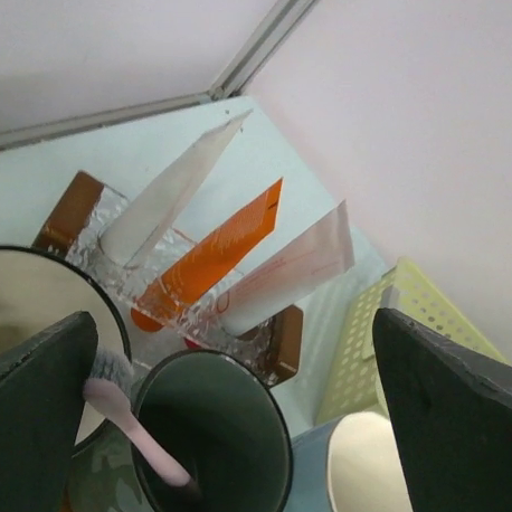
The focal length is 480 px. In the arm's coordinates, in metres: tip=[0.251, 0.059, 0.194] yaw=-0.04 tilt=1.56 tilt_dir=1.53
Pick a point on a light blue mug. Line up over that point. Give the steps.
Light blue mug: at (349, 496)
Going straight down, the gripper lands at: (35, 473)
Gap right in the picture ≈ 0.140 m
Gap up in the picture ≈ -0.013 m
Picture right, in the arm's axes = (cos(yaw), sin(yaw)) = (cos(-0.04), sin(-0.04)) = (0.999, -0.040)
Picture up, in the arm's axes = (-sin(yaw), cos(yaw)) = (0.040, 0.999)
Move = gap right × picture right + gap up × picture up = 0.140 × (0.999, -0.040) + (-0.013) × (0.040, 0.999) = (0.139, -0.019) m
Target = tip + move = (0.251, 0.059) + (0.139, -0.019) = (0.390, 0.040) m
Length of the move = √(0.139² + (-0.019)²) = 0.140 m
Lined up already (within 0.02 m)? 0.140 ≥ 0.02, so no
